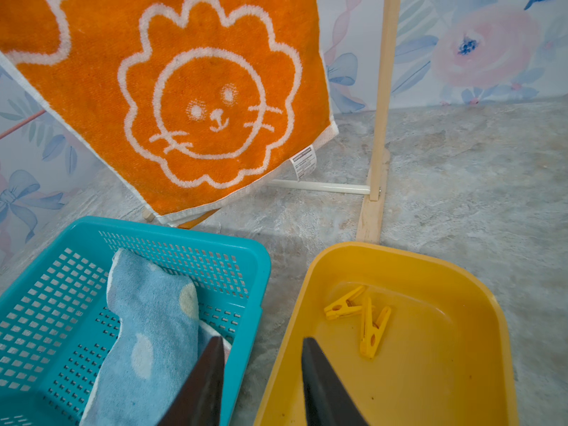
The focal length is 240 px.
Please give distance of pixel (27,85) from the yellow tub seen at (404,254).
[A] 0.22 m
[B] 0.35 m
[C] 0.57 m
[B]
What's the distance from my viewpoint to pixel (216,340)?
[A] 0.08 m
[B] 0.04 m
[A]
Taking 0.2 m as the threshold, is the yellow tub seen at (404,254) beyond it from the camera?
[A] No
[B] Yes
[B]
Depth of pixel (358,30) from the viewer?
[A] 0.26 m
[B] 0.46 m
[B]
